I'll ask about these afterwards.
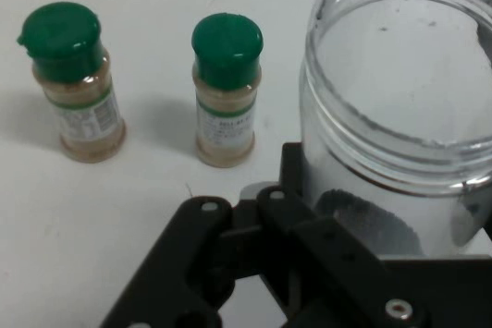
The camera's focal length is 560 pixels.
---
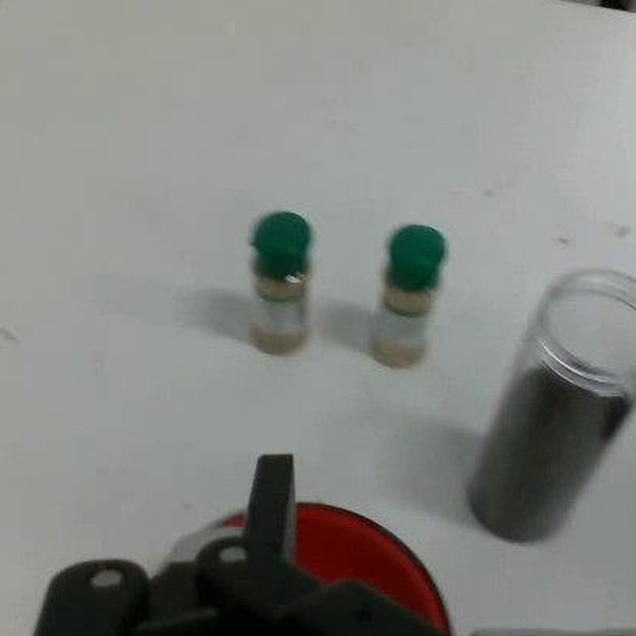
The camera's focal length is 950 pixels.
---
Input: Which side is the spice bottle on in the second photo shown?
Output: right
